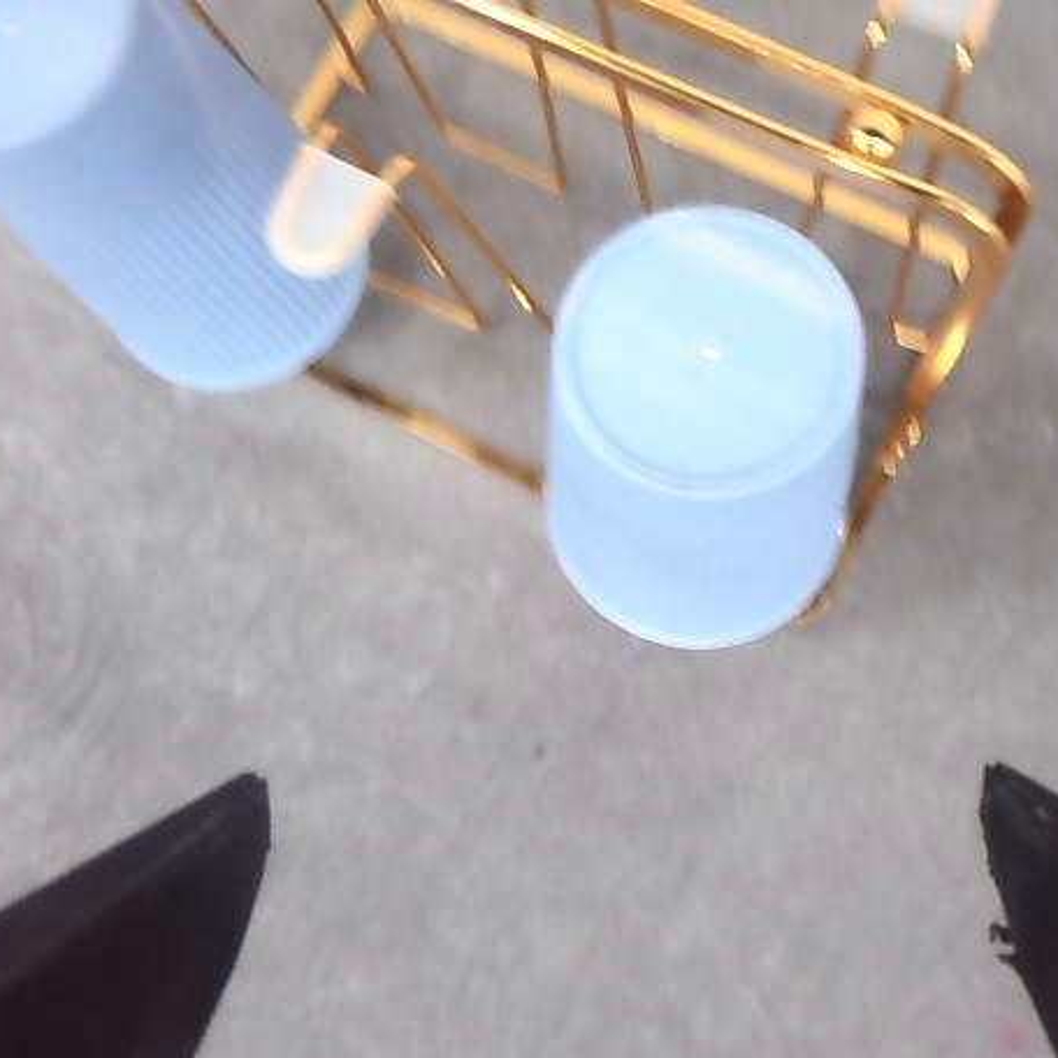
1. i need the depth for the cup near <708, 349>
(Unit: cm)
18.8 centimeters
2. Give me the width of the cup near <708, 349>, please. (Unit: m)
0.057 meters
